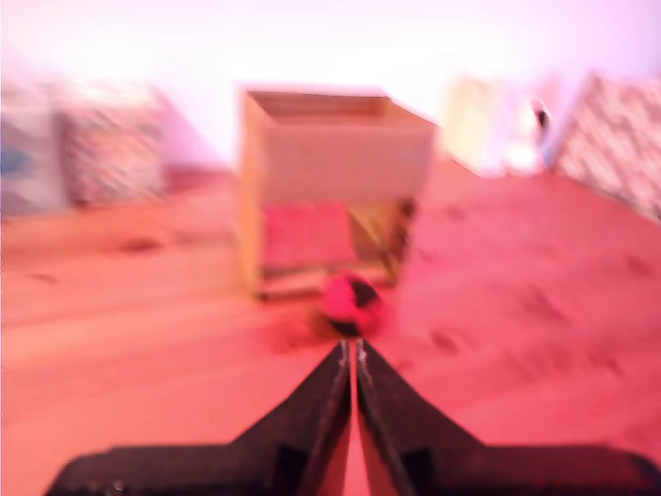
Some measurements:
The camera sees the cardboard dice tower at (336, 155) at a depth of 389 millimetres.
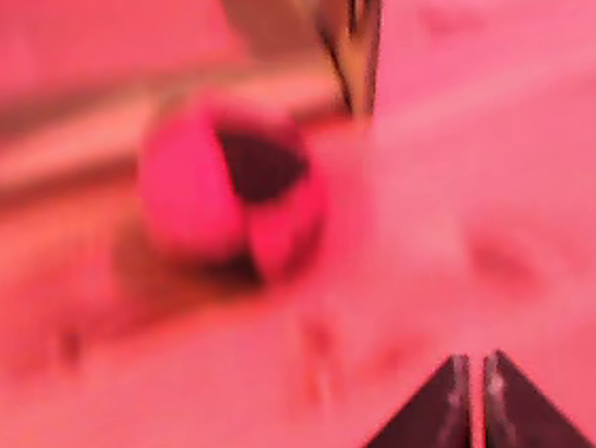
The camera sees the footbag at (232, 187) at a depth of 295 millimetres.
